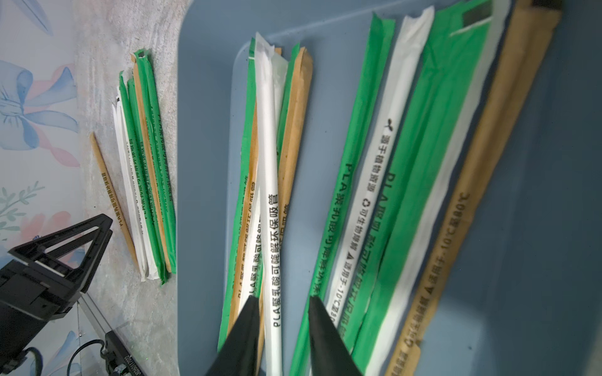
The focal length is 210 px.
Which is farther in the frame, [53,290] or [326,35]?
[53,290]

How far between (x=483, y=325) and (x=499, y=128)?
0.263ft

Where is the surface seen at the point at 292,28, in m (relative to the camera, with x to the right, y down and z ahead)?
(0.002, -0.093, 0.131)

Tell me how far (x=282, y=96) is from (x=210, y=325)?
0.605ft

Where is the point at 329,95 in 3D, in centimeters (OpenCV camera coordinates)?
(2.4, -5.1, 12.4)

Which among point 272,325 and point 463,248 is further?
point 272,325

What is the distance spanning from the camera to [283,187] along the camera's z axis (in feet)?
0.447

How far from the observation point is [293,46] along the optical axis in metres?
0.133

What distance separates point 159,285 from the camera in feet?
0.875

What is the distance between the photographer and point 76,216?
461 millimetres

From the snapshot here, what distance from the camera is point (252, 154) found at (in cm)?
15.0

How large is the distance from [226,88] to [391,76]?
11.7 cm

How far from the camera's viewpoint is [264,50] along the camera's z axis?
118 millimetres

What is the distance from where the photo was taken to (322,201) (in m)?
0.132

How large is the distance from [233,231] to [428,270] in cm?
12.9

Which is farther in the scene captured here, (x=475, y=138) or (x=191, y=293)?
(x=191, y=293)

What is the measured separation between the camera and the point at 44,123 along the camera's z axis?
0.404m
